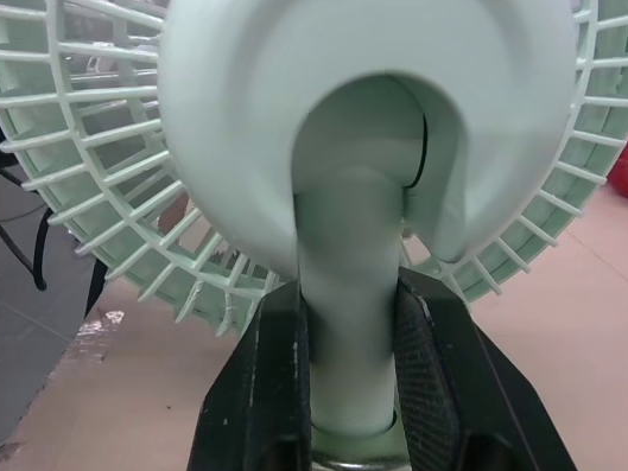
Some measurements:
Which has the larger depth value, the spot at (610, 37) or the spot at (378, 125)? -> The spot at (610, 37).
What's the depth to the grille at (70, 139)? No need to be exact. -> Roughly 9 centimetres.
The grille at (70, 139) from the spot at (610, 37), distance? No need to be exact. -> Roughly 11 centimetres.
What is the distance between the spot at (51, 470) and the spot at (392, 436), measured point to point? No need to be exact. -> Roughly 18 centimetres.
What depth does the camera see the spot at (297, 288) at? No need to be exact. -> Roughly 8 centimetres.
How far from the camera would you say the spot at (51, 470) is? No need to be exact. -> Roughly 20 centimetres.
